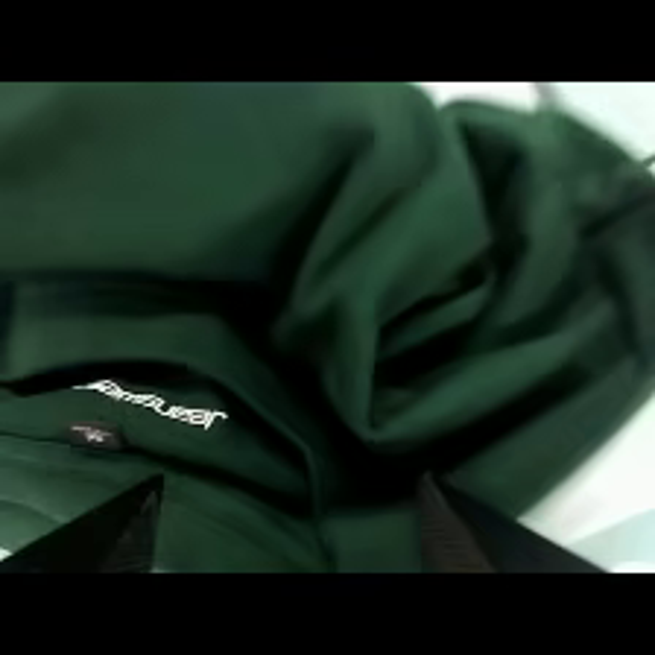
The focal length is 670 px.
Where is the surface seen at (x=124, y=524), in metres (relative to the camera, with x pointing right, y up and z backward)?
(-0.038, -0.038, -0.159)

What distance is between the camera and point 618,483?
0.253 meters

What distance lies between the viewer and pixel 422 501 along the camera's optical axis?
19.0 centimetres

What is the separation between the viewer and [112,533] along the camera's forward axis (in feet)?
0.502

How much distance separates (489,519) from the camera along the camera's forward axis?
0.160 metres

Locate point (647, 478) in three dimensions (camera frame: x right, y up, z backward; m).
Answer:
(0.136, -0.043, -0.252)

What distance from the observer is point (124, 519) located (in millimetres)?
161

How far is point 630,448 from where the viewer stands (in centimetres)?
25.3

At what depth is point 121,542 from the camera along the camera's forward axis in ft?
0.515

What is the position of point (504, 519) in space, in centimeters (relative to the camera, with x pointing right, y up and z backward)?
(5.3, -3.7, -16.0)

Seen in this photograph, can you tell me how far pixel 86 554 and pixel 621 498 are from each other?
7.98 inches

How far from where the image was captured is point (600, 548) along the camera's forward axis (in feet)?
0.829

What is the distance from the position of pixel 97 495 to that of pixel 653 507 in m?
0.204

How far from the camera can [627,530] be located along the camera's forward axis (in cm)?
25.3
